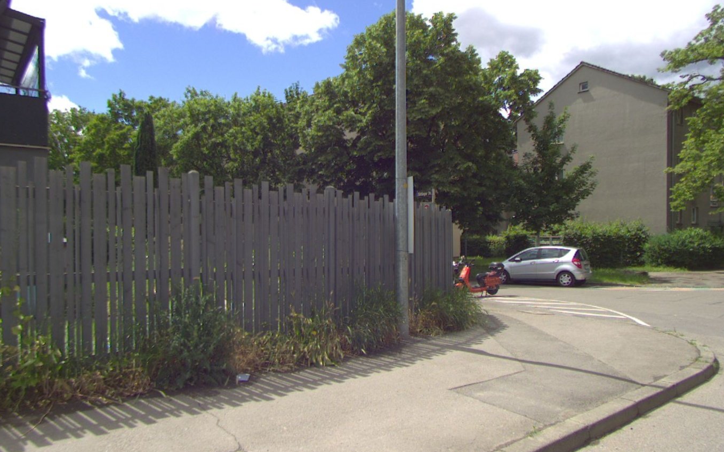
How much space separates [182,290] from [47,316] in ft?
3.80

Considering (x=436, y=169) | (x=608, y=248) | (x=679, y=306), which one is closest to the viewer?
(x=679, y=306)

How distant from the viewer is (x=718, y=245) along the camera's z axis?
2912 centimetres

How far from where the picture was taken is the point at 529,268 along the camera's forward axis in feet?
73.7

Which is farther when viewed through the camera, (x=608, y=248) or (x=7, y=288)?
(x=608, y=248)

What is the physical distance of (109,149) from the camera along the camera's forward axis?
40.2m

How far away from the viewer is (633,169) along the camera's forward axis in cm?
3289

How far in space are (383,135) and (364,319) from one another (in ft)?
78.7

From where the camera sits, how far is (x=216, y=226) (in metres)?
5.21

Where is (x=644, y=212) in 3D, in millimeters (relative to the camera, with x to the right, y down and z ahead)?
(16097, -733, 32444)

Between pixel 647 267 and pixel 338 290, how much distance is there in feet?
82.9

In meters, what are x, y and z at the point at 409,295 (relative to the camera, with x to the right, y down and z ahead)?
(0.68, 0.99, 7.85)

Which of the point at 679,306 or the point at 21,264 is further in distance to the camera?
the point at 679,306

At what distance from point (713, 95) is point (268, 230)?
92.2 ft

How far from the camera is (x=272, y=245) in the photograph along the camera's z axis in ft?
18.8

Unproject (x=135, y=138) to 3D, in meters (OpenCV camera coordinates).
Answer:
(-10.77, -4.02, 24.26)

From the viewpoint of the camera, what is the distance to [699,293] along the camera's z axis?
683 inches

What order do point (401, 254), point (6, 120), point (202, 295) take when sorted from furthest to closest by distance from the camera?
point (6, 120), point (401, 254), point (202, 295)

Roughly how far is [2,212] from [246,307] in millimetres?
2445

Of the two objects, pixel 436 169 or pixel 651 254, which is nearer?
pixel 436 169

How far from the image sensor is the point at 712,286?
20.3 meters

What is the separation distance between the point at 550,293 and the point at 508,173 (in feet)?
35.0

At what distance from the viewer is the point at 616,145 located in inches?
1324
